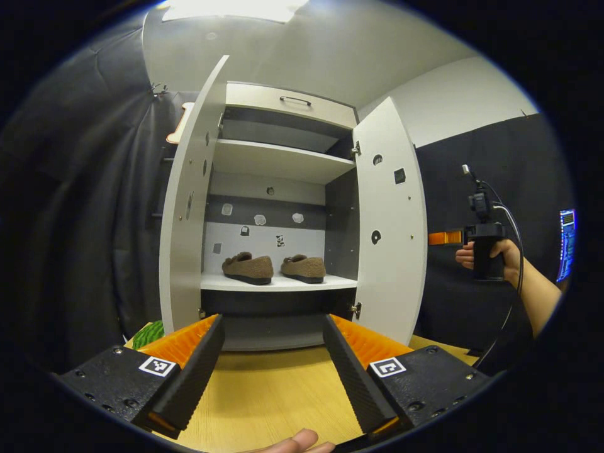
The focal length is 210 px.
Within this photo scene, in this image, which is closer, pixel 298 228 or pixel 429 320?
pixel 298 228

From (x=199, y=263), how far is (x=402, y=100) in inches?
90.07

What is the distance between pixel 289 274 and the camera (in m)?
0.666

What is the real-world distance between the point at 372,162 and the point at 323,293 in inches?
24.24

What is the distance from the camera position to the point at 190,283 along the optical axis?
1.032ft

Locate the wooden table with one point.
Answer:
[269,402]

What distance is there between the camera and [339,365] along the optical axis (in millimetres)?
93

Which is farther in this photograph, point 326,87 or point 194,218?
point 326,87

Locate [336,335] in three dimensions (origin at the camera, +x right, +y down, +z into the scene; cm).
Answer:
(2.5, 8.0, 11.2)

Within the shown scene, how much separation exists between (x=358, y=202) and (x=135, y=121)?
1043 mm

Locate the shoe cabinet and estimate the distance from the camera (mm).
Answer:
(275, 160), 661 mm

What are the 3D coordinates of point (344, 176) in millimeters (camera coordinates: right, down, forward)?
(170, -220, 754)

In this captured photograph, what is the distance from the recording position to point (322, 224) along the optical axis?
88.9 cm

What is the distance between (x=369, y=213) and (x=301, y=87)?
204.0 centimetres

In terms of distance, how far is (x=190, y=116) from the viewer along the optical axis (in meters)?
0.225

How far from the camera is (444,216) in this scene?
108.7 centimetres

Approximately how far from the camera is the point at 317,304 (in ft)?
2.713

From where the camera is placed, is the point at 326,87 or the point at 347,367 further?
the point at 326,87

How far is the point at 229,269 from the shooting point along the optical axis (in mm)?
577
